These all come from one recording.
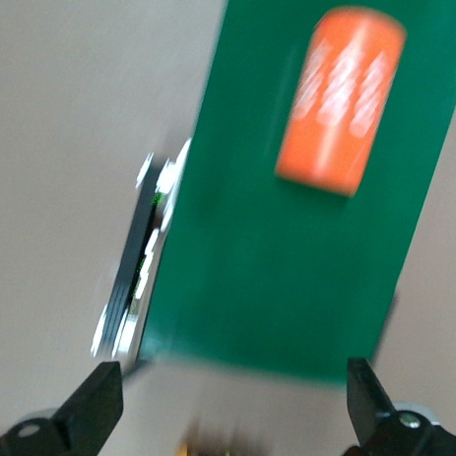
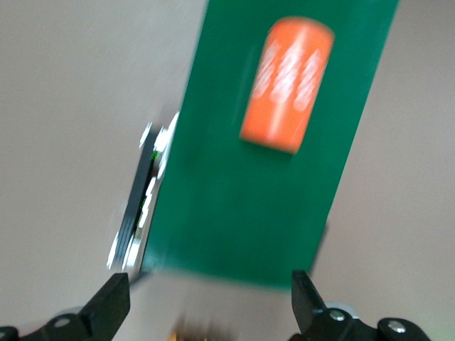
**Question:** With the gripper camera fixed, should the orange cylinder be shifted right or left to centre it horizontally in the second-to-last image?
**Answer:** left

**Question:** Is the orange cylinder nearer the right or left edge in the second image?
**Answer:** right

